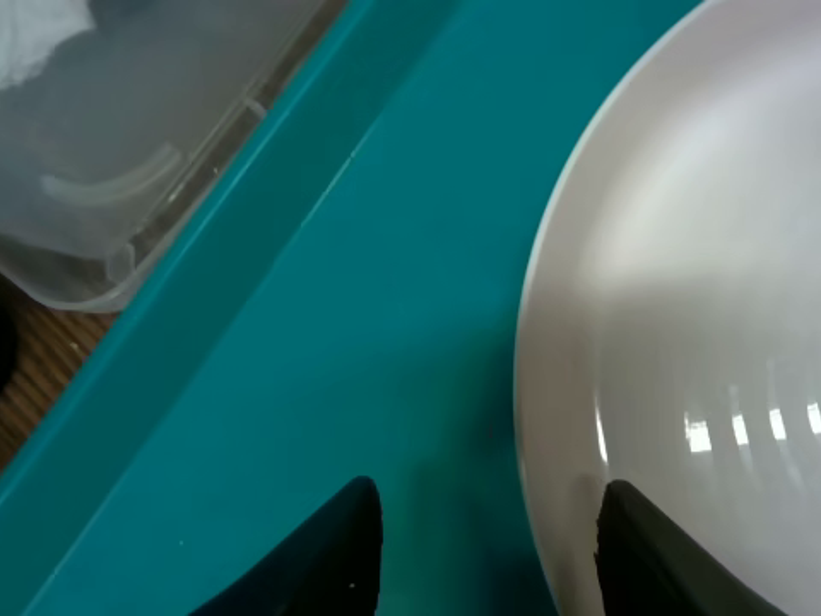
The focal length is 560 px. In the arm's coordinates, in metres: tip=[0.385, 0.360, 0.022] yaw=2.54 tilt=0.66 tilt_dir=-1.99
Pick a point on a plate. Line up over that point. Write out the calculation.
Plate: at (779, 348)
Where the gripper would land: (506, 490)
Gap right in the image ≈ 0.058 m
Gap up in the image ≈ 0.030 m
Image right, in the arm's axes = (cos(yaw), sin(yaw)) = (cos(2.54), sin(2.54)) = (-0.824, 0.566)
Image up, in the arm's axes = (-sin(yaw), cos(yaw)) = (-0.566, -0.824)
Move = gap right · image right + gap up · image up = 0.058 · (-0.824, 0.566) + 0.030 · (-0.566, -0.824) = (-0.065, 0.008) m
Goal = tip + move = (0.385, 0.360) + (-0.065, 0.008) = (0.320, 0.368) m
Length of the move = √((-0.065)² + 0.008²) = 0.065 m
Already lined up (within 0.02 m)? 0.065 ≥ 0.02, so no
